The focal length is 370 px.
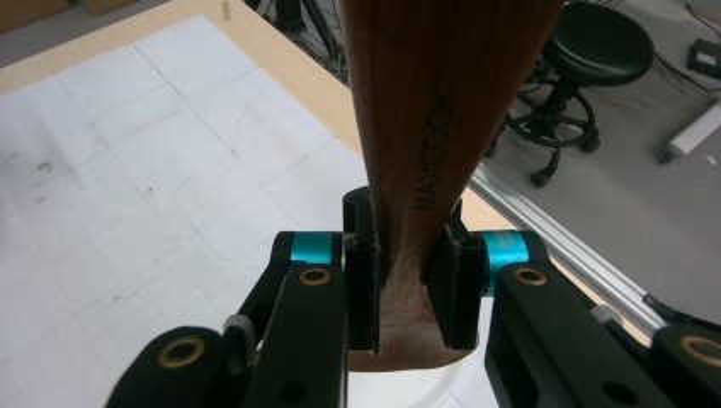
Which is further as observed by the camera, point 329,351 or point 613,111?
point 613,111

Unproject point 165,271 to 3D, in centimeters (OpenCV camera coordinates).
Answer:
(-22.7, 7.9, 43.0)

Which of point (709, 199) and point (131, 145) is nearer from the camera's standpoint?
point (131, 145)

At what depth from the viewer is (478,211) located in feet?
1.596

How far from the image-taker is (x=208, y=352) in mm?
55

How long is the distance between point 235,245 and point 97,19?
69.88 inches

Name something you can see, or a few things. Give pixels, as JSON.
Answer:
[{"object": "utensil", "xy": [442, 102]}]

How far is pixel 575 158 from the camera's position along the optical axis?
1319 millimetres

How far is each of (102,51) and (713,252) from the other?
5.546 feet

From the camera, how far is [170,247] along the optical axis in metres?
0.445

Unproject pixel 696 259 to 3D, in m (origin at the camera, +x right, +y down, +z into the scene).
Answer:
(1.049, 0.175, 1.146)

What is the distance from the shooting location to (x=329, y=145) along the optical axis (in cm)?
52.6

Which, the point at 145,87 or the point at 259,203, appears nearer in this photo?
the point at 259,203

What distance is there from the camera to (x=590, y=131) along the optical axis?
1215 millimetres

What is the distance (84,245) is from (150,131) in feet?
0.596

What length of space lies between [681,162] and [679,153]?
0.216 feet

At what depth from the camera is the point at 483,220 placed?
479 mm

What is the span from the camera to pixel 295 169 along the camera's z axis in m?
0.505
